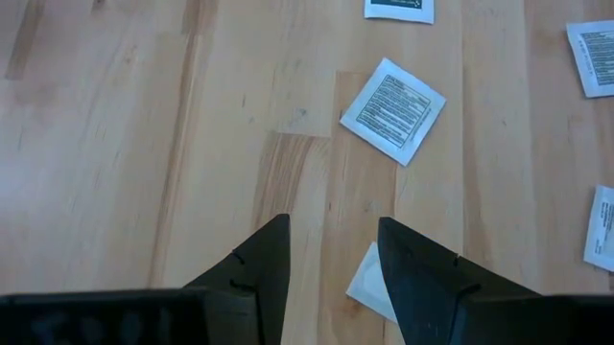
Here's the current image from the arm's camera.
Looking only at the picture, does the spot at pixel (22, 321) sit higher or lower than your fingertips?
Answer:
Lower
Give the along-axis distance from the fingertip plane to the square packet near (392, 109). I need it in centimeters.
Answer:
11.1 centimeters
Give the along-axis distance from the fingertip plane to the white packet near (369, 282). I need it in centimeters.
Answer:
5.4 centimeters
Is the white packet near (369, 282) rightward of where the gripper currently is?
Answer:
Yes
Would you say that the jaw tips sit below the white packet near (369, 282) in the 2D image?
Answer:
No
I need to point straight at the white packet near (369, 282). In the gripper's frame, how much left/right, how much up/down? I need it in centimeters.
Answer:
2.5 centimeters right, 6.7 centimeters down
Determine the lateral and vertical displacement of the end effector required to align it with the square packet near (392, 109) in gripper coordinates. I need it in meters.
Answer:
0.044 meters right, 0.026 meters up
